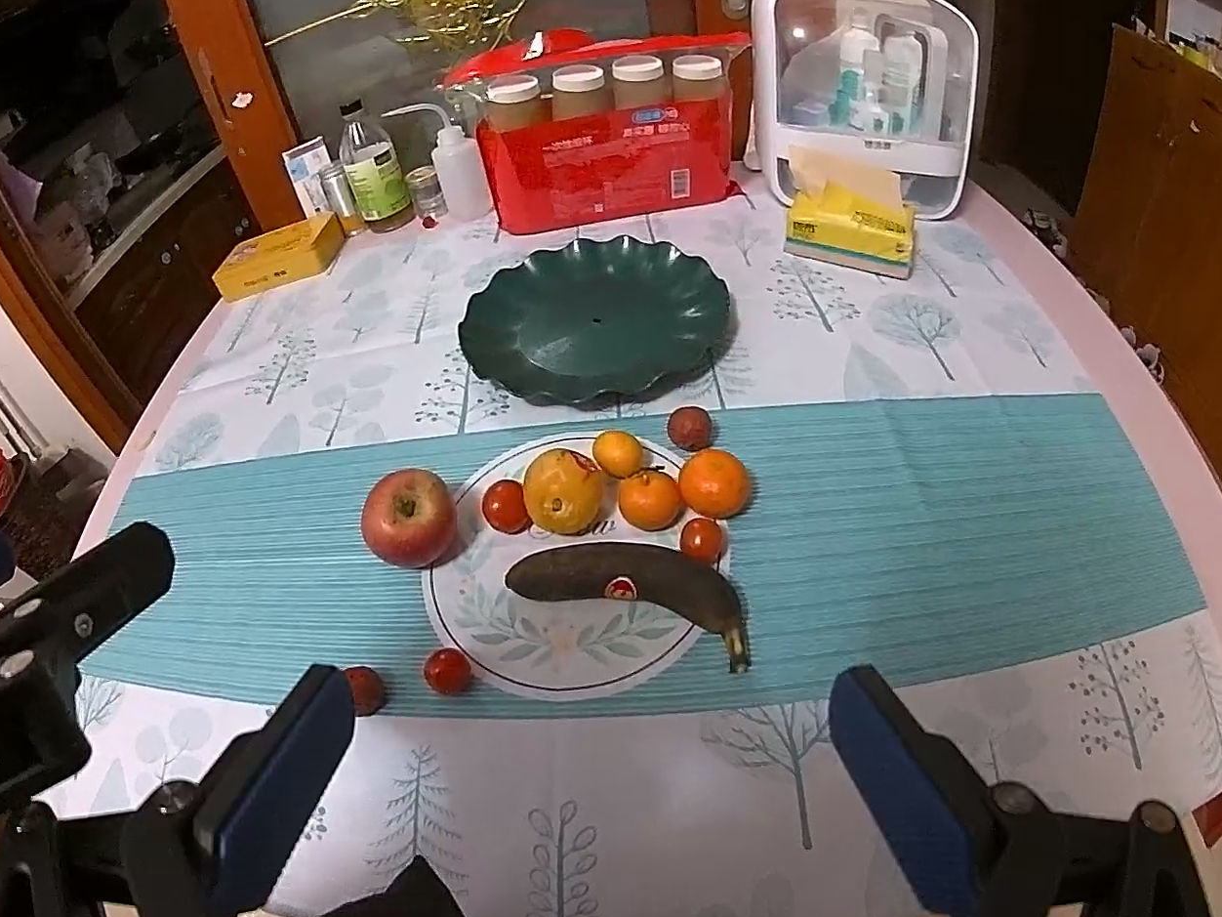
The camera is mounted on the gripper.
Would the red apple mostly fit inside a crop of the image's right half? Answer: no
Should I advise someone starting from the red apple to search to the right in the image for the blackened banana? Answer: yes
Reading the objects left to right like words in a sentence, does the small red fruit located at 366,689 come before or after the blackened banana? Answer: before
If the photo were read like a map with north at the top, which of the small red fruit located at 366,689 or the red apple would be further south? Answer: the small red fruit
